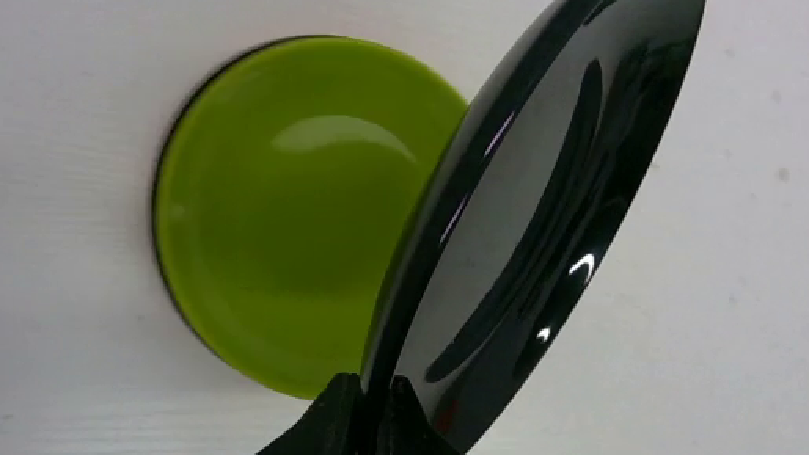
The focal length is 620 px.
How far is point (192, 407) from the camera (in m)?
0.277
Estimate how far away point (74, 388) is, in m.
0.260
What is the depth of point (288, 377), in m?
0.267
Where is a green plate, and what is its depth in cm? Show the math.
Position in the image: (280, 217)
Endpoints: (221, 356), (351, 40)
Size in pixels = √((351 − 221)² + (356 − 40)²) = 342 px
Real size ≈ 14.0 cm
Distance = focal length × real size / size in pixels = 620 × 14.0 / 342 = 25.4 cm
